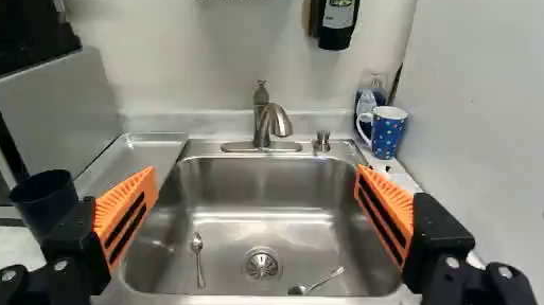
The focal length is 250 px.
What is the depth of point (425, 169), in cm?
63.7
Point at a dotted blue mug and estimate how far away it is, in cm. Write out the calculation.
Pixel: (386, 120)
Edge pixels: (373, 153), (385, 106)
Size in the image = sqrt((385 - 373)^2 + (153 - 106)^2) = 49 px
Physical size ≈ 14.5 cm
Distance = focal length * physical size / size in the image = 250 * 14.5 / 49 = 74.0 cm
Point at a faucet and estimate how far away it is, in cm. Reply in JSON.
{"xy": [270, 120], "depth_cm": 59.8}
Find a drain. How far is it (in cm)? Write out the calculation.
Pixel: (261, 266)
Edge pixels: (244, 264), (280, 264)
Size in the image = 280 - 244 = 36 px
Physical size ≈ 9.9 cm
Distance = focal length * physical size / size in the image = 250 * 9.9 / 36 = 68.8 cm
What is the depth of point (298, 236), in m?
0.762
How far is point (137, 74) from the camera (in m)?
0.841
